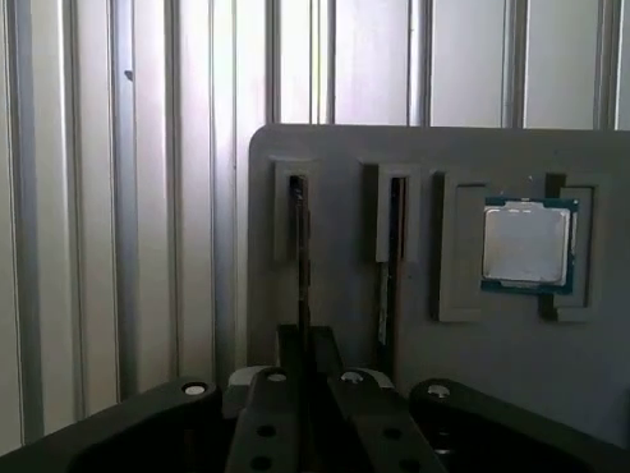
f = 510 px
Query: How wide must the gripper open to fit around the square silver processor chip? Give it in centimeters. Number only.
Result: 3.2
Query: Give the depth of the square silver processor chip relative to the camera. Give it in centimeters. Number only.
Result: 19.2
